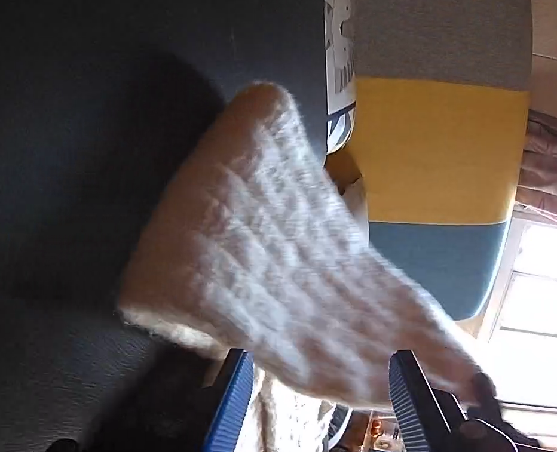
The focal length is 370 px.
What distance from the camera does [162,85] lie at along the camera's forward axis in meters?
0.151

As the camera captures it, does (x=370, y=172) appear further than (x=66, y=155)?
Yes

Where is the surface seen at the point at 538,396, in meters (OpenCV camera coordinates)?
(1.393, 0.904, 1.455)

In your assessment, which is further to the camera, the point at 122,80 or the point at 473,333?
the point at 473,333

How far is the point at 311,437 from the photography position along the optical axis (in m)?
0.407

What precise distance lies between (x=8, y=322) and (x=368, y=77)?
85.4cm

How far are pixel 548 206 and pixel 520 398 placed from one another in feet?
4.231

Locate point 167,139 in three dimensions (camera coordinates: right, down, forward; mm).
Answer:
(-51, -40, 161)

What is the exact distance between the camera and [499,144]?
2.637 ft

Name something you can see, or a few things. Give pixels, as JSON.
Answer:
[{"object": "sweater sleeve", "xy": [274, 247]}]

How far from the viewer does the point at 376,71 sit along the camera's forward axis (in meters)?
0.787

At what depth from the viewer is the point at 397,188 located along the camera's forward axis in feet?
2.995

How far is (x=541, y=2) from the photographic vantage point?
72.9 centimetres

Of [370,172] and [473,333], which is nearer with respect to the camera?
[370,172]

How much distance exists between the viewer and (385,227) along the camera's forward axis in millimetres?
973

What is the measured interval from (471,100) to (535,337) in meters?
1.223

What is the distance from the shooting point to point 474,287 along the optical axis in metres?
1.023

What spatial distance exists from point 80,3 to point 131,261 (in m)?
0.106
